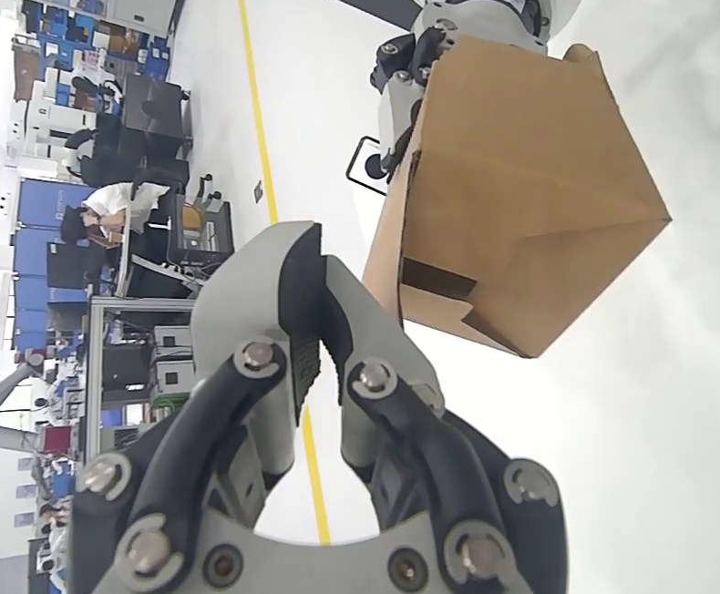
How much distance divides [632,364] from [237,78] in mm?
3442

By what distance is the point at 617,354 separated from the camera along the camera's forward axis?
0.428m

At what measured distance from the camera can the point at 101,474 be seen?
73 mm

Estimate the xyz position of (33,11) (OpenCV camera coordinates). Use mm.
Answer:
(-4619, -4046, 5251)

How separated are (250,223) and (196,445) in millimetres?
2886

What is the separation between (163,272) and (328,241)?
161.8cm

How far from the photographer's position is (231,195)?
313.4 cm

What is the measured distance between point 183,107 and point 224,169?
1.783m

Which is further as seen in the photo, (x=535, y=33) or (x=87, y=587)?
(x=535, y=33)

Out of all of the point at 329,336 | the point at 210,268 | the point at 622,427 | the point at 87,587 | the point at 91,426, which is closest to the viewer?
the point at 87,587

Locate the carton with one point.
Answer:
(520, 203)

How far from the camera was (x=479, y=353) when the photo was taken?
21.81 inches

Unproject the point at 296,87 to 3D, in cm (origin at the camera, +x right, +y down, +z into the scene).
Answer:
(-35.4, -118.9, 236.8)

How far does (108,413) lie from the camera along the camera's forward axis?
3.227 m

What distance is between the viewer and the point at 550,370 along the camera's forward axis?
482 millimetres

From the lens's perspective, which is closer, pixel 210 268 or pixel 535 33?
pixel 535 33

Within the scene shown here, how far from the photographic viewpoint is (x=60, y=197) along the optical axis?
18.670 feet

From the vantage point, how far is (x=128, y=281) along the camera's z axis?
298.6 cm
